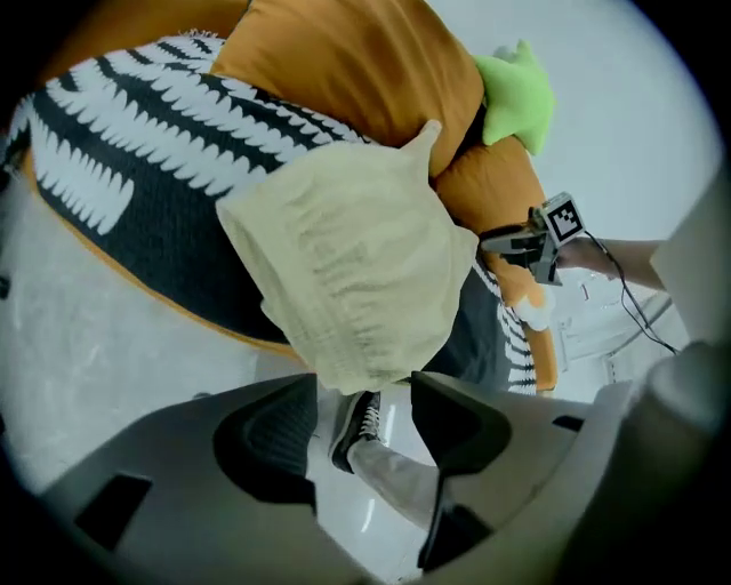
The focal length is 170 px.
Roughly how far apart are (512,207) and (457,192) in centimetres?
17.5

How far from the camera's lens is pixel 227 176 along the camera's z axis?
0.098 m

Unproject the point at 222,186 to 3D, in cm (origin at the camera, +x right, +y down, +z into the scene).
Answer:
(-10.7, -7.9, 9.5)

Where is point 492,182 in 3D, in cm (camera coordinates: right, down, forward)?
(32.1, -27.7, 33.4)

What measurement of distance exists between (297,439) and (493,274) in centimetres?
60.9

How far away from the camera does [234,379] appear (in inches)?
12.74

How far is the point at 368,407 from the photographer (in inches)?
19.01

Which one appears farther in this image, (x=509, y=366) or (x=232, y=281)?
(x=509, y=366)

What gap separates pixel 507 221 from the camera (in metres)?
0.371

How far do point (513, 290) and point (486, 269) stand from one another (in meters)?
0.186

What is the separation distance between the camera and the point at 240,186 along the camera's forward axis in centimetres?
10.3

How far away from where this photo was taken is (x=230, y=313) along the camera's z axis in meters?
0.099

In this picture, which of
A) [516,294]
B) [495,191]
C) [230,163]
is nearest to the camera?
[230,163]

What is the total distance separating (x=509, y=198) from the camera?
345mm

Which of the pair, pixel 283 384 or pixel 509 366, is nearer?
pixel 283 384

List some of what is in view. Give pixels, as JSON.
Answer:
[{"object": "pale floor", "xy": [103, 342]}]

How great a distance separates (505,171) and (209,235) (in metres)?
0.591

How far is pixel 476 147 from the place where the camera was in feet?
1.079
